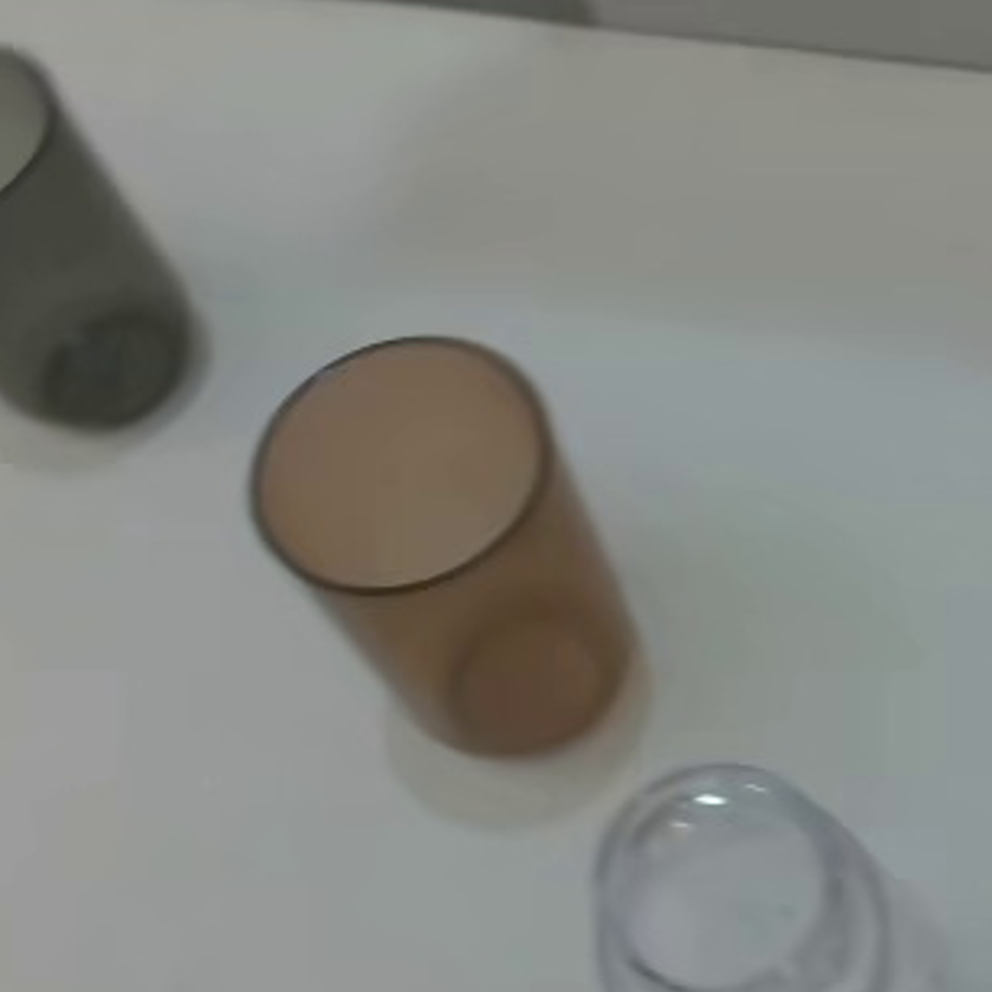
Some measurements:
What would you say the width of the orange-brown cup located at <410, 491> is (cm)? 5.8 centimetres.
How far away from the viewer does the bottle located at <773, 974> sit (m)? 0.313 metres.
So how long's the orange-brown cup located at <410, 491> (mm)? 107 millimetres.
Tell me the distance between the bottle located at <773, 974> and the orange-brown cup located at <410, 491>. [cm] 17.9 centimetres.
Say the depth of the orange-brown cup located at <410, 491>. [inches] 17.6 inches.
